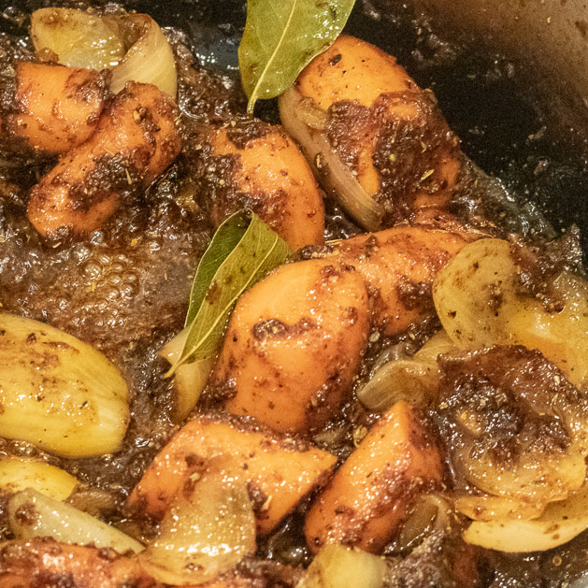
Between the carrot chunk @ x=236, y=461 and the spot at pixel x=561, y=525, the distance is seven centimetres.
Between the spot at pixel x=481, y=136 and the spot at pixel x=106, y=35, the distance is ten centimetres.
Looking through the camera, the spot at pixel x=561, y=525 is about thirty-two centimetres away.
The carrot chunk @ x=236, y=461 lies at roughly thirty-two centimetres from the camera.
